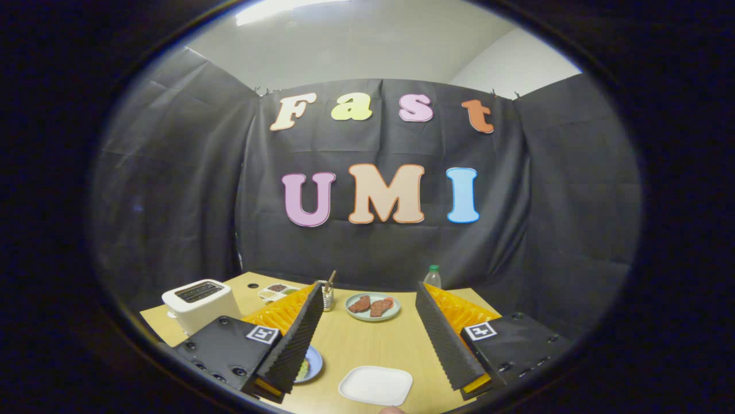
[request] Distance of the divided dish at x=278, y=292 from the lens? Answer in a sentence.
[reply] The z-distance from the camera to the divided dish at x=278, y=292 is 62.4 cm.
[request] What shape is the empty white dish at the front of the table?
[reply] Rectangular with rounded corners
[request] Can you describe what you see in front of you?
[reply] I see my gripper's two jaws over a light wooden table with a toaster, some dishes and food, and a bottle, in front of a black curtain with colourful letters spelling 'Fast UMI'.
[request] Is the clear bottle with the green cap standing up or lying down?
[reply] The bottle is standing upright.
